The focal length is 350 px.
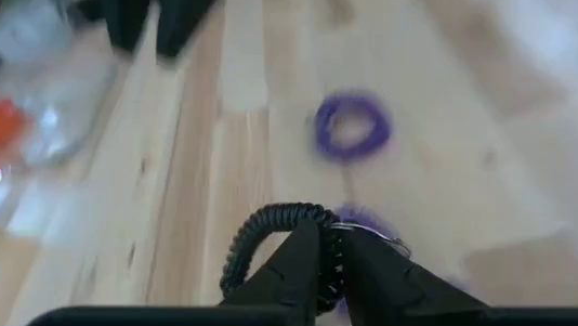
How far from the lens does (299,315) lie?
0.149ft

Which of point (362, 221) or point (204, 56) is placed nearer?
point (362, 221)

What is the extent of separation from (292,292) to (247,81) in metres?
0.257

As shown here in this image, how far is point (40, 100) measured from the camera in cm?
40.5

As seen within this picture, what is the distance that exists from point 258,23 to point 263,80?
0.100 metres

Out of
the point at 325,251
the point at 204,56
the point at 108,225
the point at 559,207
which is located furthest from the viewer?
the point at 204,56

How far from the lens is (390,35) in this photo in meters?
0.279

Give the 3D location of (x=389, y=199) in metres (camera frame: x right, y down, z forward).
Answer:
(0.053, 0.020, 0.185)

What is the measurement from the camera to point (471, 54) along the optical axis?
0.236 metres

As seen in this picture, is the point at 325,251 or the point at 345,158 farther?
the point at 345,158

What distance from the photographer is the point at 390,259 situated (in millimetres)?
76

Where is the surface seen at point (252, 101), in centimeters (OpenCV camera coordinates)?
(-2.8, -4.8, 27.9)

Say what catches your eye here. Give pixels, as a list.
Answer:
- black spring keychain (276, 238)

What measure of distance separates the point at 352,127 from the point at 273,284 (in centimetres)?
17.3

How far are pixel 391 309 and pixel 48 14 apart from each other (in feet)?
1.890

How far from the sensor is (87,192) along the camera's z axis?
0.271 metres

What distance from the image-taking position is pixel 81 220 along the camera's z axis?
25.3 cm

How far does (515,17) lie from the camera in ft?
0.805
